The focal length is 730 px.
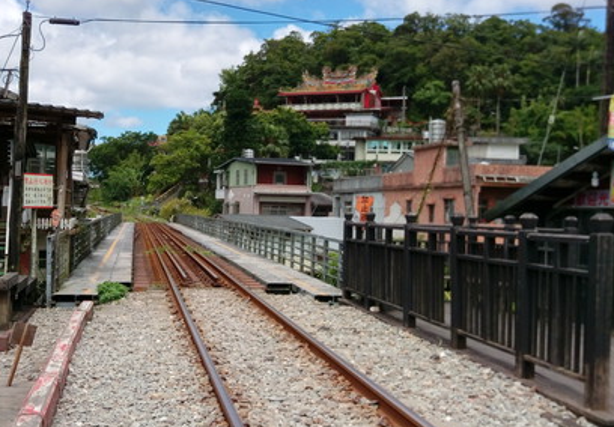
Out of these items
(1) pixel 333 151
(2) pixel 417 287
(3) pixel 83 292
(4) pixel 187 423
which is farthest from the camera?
(1) pixel 333 151

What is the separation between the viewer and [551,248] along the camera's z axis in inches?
278

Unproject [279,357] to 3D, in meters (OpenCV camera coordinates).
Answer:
(-0.34, 1.77, 8.88)

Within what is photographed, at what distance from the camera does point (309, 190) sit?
52.0m

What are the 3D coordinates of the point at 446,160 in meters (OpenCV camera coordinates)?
(5.90, -2.26, 31.05)

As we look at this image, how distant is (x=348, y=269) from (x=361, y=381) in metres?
6.81

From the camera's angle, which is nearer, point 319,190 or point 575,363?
point 575,363

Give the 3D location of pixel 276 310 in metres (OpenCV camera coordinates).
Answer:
(-0.52, 1.64, 12.26)

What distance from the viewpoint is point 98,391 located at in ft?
23.1

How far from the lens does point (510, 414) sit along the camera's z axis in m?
6.23

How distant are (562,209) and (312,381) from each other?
20.6ft

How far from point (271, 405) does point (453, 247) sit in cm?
340

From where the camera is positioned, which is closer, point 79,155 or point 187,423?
point 187,423

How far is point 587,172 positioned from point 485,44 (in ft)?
231

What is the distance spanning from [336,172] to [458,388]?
5444 centimetres

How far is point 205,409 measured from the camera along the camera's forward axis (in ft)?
21.1

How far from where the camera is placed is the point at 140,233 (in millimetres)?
44162

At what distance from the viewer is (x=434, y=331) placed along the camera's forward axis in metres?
10.2

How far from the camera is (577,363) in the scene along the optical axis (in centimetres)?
638

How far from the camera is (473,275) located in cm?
850

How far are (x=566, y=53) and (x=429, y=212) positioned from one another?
44906 millimetres

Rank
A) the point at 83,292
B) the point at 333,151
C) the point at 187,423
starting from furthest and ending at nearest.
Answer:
the point at 333,151 > the point at 83,292 > the point at 187,423

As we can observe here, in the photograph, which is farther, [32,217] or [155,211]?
[155,211]
